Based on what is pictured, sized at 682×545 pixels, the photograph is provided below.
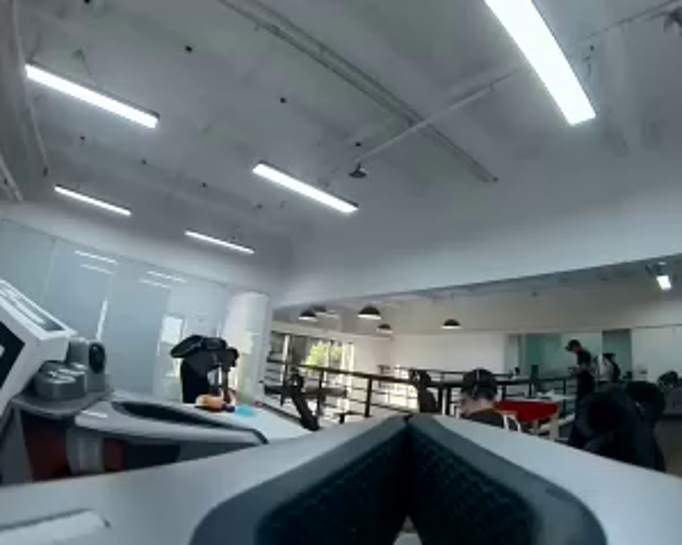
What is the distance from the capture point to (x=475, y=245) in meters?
3.683

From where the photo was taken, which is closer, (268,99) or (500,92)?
(500,92)

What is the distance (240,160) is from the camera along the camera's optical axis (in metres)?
4.571

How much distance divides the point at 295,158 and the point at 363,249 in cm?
175.8

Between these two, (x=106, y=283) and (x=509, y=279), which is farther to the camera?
(x=106, y=283)

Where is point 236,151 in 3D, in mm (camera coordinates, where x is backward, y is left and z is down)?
(-4325, 1393, -1535)

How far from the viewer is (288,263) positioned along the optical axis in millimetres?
6930

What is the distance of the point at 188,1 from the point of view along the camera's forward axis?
2.161 meters

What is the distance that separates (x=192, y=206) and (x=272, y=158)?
270.4 cm

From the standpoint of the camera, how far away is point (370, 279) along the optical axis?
5.011 meters

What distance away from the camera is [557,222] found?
2914mm

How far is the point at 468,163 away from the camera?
3.372 m

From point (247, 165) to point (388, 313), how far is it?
313.0 cm

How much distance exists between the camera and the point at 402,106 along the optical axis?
277.5cm

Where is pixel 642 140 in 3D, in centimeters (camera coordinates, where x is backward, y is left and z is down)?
(-225.0, -272.6, -122.3)

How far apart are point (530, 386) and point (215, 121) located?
5386 millimetres

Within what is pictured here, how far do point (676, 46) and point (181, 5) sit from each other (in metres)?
3.657

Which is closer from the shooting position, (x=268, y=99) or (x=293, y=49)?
(x=293, y=49)

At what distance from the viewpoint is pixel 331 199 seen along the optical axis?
364.0 cm

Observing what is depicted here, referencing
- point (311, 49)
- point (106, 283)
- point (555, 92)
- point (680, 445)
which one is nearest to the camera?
point (555, 92)

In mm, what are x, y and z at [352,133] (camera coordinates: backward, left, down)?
(-3534, -88, -1493)

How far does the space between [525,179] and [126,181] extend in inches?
242.91

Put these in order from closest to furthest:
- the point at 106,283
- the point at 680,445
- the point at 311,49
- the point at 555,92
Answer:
the point at 555,92 → the point at 311,49 → the point at 680,445 → the point at 106,283
